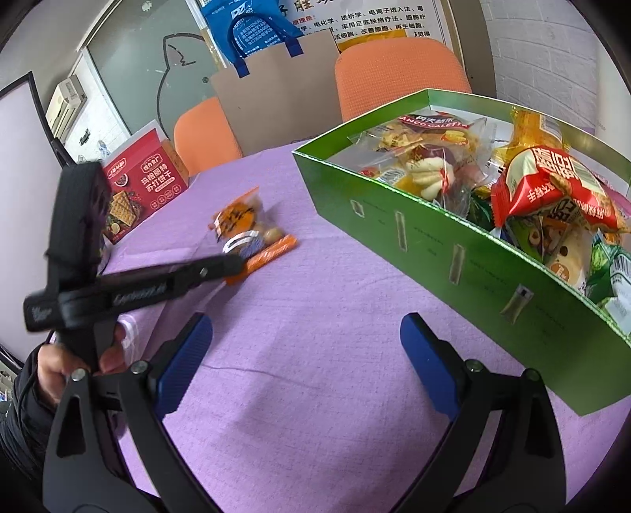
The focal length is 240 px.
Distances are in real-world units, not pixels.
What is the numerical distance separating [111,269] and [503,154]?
537 millimetres

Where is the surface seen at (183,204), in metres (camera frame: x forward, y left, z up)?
(0.377, 0.209, 0.077)

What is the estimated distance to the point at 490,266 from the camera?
0.07 m

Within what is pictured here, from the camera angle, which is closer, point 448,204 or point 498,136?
point 448,204

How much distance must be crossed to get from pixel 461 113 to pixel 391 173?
0.14 m

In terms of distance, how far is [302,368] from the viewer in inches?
5.05

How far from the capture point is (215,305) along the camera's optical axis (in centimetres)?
18.7

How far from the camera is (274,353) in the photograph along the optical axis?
0.14m

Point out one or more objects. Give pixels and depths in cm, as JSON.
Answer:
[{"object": "green box", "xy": [452, 252], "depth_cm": 9.2}]

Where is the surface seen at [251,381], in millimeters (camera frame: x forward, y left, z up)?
(131, 33, -82)

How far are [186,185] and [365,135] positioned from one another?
1.197 feet

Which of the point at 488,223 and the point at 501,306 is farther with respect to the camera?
the point at 488,223

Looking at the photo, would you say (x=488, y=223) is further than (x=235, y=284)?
No

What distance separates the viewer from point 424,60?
0.40 metres

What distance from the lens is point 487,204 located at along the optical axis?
0.384 ft

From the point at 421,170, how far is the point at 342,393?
0.12 metres

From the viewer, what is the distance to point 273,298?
0.564ft

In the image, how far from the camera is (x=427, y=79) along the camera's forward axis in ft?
1.37
